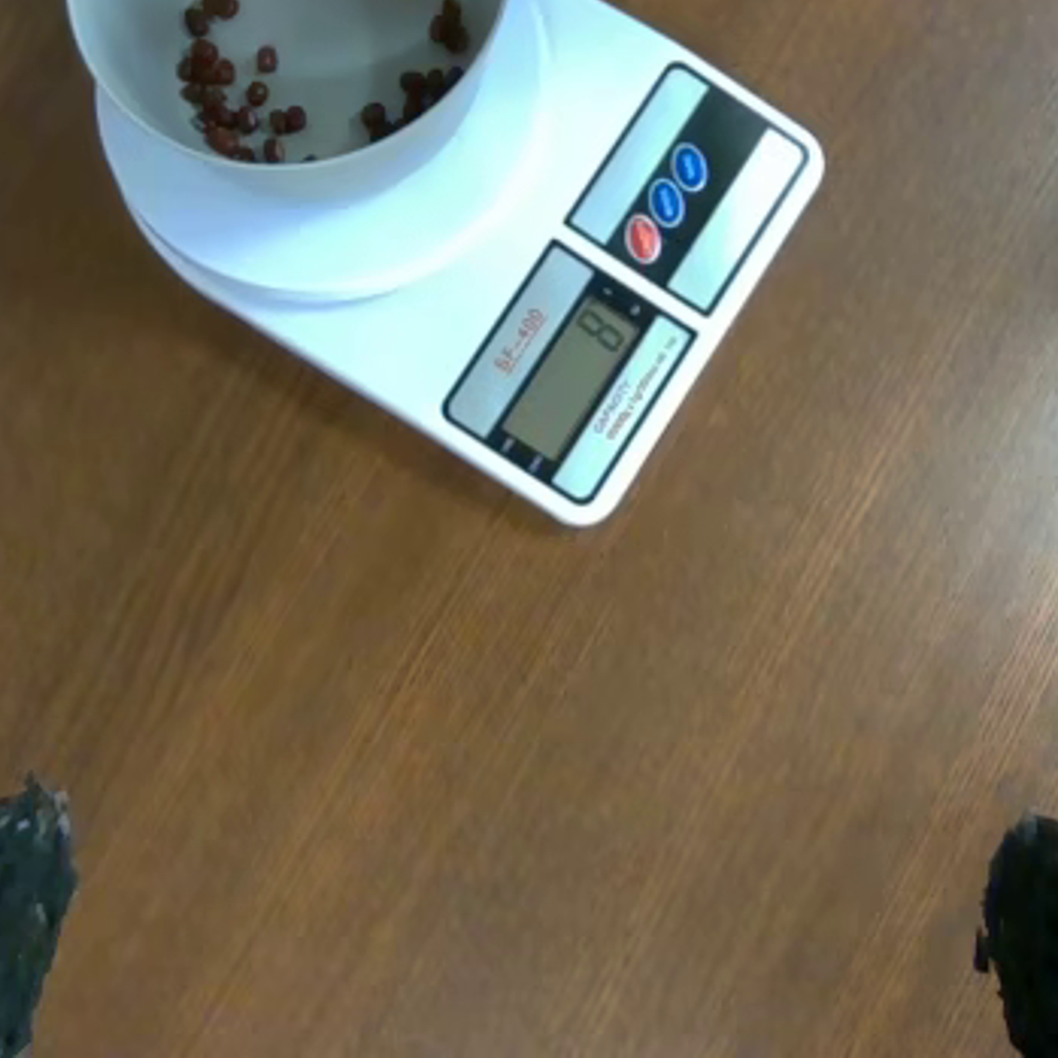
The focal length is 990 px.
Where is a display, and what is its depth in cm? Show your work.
Pixel: (598, 334)
Edges: (528, 446), (614, 311)
Size in the image = sqrt((614 - 528)^2 + (446 - 311)^2) = 160 px
Physical size: about 5.2 cm
Depth = focal length * physical size / size in the image = 990 * 5.2 / 160 = 32.2 cm
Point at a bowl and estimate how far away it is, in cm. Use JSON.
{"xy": [344, 16], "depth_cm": 30.5}
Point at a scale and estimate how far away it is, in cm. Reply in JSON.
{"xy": [519, 295], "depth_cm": 31.3}
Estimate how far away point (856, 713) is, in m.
0.31
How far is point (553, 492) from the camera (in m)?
0.31
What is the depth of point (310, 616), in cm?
32.2
